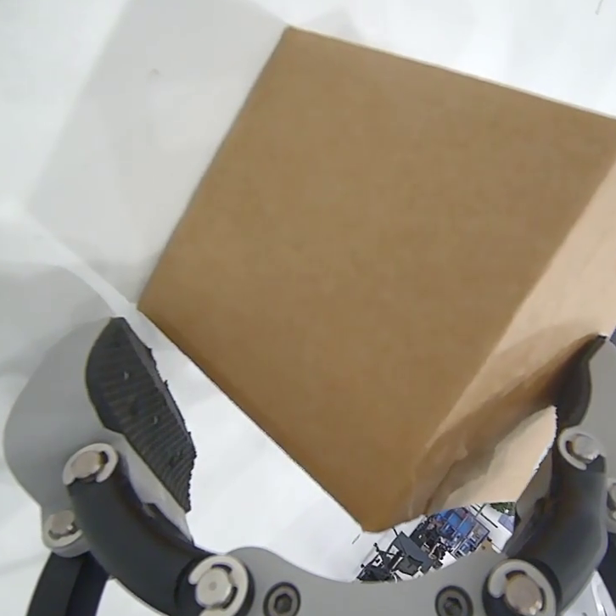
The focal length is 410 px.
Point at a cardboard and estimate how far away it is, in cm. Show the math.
Position in the image: (397, 245)
Endpoints: (295, 459), (503, 87)
Size in the image = sqrt((503 - 295)^2 + (459 - 87)^2) = 426 px
Actual size: about 8.3 cm
Depth = focal length * actual size / size in the image = 410 * 8.3 / 426 = 8.0 cm
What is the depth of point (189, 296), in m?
0.10
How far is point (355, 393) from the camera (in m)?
0.08
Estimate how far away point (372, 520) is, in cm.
7.6
